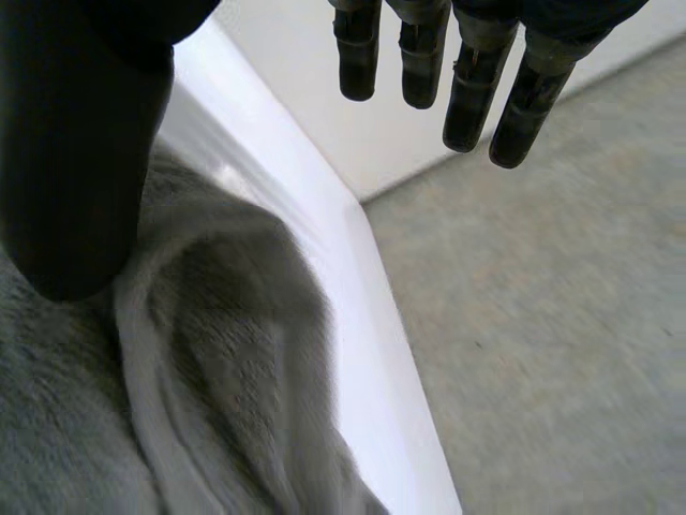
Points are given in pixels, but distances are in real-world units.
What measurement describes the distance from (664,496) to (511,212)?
0.412m

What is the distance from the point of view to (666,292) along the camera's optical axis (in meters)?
0.533

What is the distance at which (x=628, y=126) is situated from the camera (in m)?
0.669

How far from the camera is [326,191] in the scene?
2.123 ft

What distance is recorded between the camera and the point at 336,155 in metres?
0.740

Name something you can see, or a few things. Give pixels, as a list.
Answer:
- rumpled towel [215,376]

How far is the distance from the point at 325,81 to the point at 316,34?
0.071 meters

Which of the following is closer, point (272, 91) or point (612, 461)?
point (612, 461)

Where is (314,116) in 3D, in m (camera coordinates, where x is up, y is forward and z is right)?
(0.220, 0.674, -0.039)

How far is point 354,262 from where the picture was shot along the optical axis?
0.602m

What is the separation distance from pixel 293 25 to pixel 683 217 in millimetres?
585

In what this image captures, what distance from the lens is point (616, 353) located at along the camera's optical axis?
528mm

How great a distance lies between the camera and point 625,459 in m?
0.475

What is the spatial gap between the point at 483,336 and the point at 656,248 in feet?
0.841

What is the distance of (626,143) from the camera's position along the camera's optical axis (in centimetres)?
65.5

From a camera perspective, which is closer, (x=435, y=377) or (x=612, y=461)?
(x=612, y=461)

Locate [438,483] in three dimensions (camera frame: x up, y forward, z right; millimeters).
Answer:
(-271, 496, 118)
